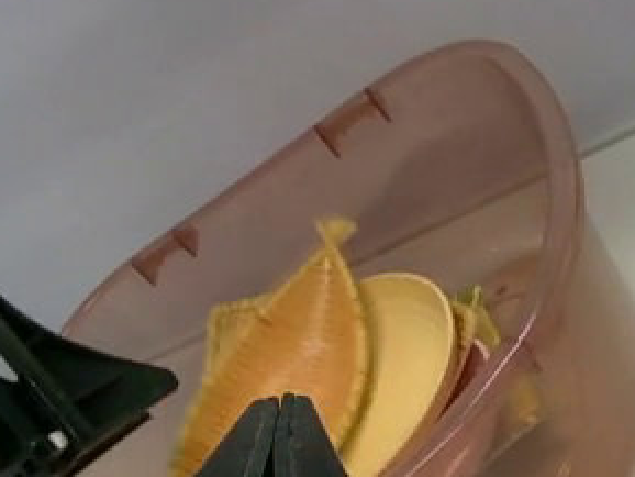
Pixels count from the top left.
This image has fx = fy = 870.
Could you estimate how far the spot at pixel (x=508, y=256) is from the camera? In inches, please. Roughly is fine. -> Close to 25 inches.
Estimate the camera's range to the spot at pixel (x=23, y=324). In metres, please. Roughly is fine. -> 0.44 metres, roughly.
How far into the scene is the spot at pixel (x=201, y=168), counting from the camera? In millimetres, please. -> It's 739 millimetres away.
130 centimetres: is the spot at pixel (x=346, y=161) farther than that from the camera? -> No
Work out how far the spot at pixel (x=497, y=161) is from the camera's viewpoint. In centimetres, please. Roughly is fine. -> About 59 centimetres.
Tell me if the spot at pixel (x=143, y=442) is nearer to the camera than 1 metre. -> Yes
